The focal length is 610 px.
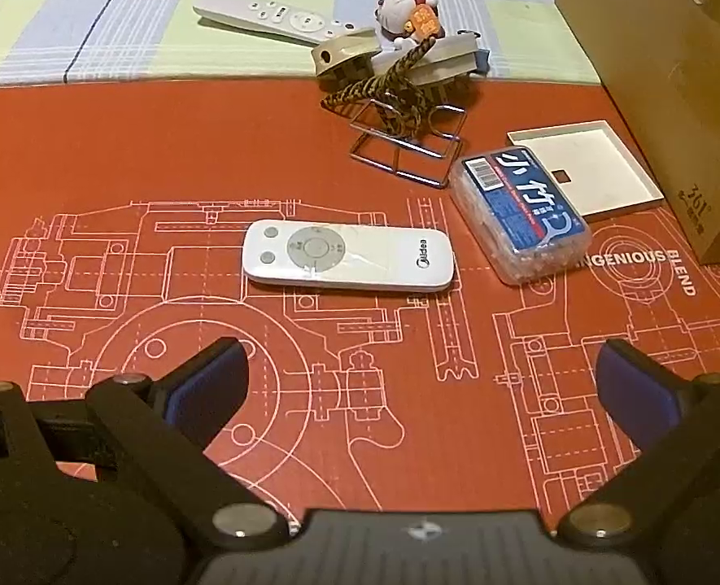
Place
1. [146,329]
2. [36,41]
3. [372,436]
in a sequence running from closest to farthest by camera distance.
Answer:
1. [372,436]
2. [146,329]
3. [36,41]

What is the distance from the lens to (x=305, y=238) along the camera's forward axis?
1.114 feet

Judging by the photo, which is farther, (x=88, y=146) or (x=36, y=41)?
(x=36, y=41)

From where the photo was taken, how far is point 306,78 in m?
0.45

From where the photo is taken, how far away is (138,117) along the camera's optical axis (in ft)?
1.36

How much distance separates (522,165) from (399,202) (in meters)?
0.08

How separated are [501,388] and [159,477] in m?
0.26

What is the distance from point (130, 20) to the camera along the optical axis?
0.48m

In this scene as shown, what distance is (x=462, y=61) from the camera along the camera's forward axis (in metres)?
0.41

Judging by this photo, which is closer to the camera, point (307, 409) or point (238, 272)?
point (307, 409)

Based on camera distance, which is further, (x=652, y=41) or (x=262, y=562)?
(x=652, y=41)

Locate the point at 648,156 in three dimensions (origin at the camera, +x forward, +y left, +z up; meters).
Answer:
(0.409, -0.215, 0.097)

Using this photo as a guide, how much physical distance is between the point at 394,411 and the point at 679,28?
30.5 centimetres

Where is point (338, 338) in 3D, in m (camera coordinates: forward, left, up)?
(0.324, 0.011, -0.025)

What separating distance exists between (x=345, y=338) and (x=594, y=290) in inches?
5.97

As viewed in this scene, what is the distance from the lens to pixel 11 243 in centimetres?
34.3

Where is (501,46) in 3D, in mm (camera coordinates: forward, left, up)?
(489, -122, 213)

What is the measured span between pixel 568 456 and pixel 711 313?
0.14 m

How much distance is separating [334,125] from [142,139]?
0.455 feet

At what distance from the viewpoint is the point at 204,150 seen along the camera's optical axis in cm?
40.0

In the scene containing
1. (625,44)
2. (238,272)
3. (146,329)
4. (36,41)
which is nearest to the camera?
(146,329)

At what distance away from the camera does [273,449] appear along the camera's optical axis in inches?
11.30

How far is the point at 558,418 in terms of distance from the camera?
0.30 metres
